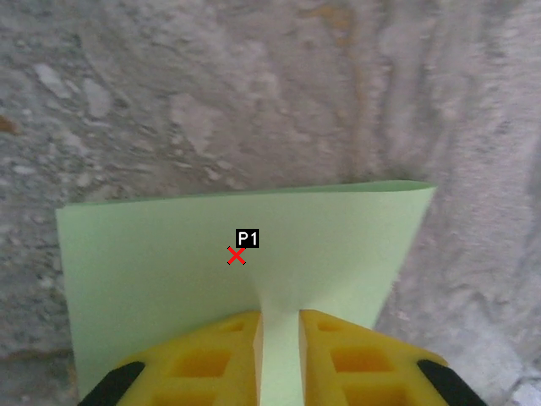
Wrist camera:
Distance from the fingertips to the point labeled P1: 0.029 m.
